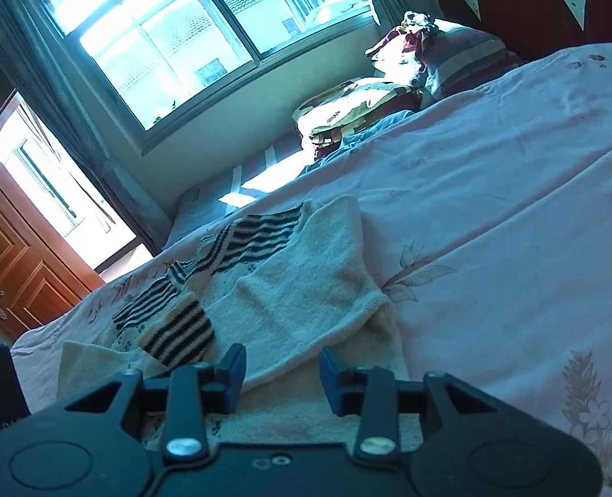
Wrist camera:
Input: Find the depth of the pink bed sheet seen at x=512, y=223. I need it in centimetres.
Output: 23.8 cm
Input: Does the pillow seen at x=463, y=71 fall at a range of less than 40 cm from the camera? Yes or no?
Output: no
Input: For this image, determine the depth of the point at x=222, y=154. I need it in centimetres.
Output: 186.9 cm
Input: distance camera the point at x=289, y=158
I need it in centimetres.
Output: 148.4 cm
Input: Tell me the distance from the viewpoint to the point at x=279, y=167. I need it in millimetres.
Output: 1469 mm
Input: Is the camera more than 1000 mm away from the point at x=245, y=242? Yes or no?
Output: no
